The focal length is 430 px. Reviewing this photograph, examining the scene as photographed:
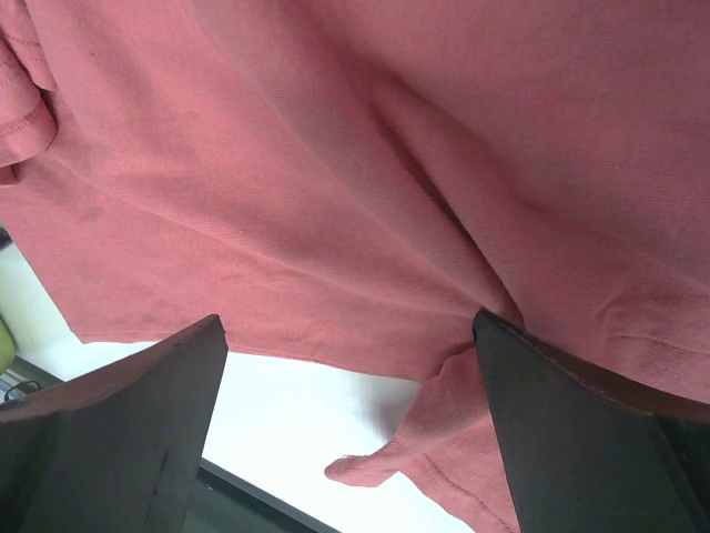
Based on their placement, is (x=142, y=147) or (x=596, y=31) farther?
(x=142, y=147)

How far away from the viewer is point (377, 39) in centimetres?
12.6

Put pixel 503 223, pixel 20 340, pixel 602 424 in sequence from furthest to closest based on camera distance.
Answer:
1. pixel 20 340
2. pixel 503 223
3. pixel 602 424

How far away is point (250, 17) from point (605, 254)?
125mm

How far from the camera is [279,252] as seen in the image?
6.87 inches

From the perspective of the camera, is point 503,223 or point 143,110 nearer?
point 503,223

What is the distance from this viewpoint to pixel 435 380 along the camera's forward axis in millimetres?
168

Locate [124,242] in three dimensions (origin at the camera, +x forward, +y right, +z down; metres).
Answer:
(0.230, -0.123, -0.014)

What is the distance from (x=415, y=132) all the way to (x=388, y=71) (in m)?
0.020

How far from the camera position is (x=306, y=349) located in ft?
0.676

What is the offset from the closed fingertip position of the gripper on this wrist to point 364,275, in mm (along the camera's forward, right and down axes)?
(14, 5, -15)

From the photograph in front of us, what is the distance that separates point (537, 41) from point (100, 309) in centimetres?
27.3

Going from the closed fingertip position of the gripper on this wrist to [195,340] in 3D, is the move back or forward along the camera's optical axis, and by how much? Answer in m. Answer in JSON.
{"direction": "back", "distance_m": 0.030}

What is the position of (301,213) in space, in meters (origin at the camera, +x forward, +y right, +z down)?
(0.167, -0.021, -0.021)

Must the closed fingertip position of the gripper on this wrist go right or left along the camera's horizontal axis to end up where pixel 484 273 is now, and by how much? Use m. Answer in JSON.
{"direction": "right", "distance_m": 0.044}

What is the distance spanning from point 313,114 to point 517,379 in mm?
97

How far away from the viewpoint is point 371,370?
0.636 feet

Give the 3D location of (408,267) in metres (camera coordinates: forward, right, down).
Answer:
(0.157, 0.020, -0.001)

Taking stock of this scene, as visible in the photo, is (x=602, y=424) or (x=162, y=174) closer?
(x=602, y=424)

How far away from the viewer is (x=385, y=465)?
0.195 meters

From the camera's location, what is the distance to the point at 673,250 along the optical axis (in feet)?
0.375

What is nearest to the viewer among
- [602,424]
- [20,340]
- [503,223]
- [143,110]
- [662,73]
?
[602,424]

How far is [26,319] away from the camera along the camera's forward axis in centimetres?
39.7

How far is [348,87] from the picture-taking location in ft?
0.435

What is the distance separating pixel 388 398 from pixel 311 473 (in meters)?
0.100

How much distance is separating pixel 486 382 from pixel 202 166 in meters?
0.137

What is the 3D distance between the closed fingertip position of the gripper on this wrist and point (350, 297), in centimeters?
3.0
